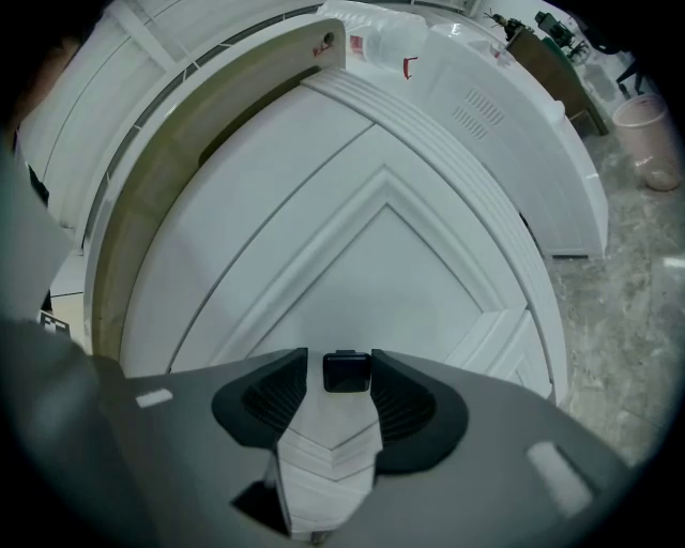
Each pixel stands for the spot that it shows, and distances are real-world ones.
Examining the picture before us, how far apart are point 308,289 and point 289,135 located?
276 millimetres

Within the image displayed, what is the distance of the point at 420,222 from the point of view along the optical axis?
24.0 cm

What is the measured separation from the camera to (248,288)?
230mm

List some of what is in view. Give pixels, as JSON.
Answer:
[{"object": "pink bin", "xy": [647, 123]}]

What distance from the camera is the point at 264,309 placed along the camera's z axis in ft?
0.738

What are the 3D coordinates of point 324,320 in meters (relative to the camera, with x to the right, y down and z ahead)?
(-0.020, 0.071, 0.226)

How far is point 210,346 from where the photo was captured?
0.222 metres

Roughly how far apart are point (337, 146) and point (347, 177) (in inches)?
2.72

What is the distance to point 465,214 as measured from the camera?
245 mm

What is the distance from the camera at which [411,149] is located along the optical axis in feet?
0.799

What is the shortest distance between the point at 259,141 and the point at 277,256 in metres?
0.221

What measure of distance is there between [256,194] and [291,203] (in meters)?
0.072

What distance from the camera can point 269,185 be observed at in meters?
0.244

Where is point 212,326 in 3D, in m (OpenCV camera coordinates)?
(-0.213, 0.095, 0.225)

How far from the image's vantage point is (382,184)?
0.792 feet
